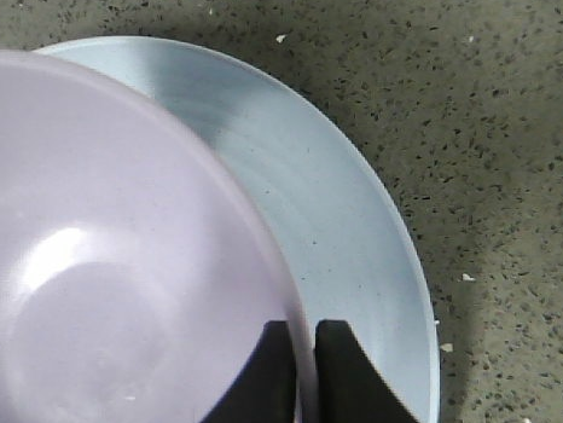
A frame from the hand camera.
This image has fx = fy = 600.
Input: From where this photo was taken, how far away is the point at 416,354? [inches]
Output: It's roughly 7.2in from the lens.
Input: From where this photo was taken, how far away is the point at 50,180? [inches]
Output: It's roughly 6.0in from the lens.
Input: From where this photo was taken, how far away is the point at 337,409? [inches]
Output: It's roughly 3.3in from the lens.
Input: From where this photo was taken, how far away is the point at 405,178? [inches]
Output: It's roughly 8.4in from the lens.
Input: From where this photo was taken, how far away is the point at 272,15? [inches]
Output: It's roughly 9.1in from the lens.
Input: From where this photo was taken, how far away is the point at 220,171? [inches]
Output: It's roughly 5.1in from the lens.
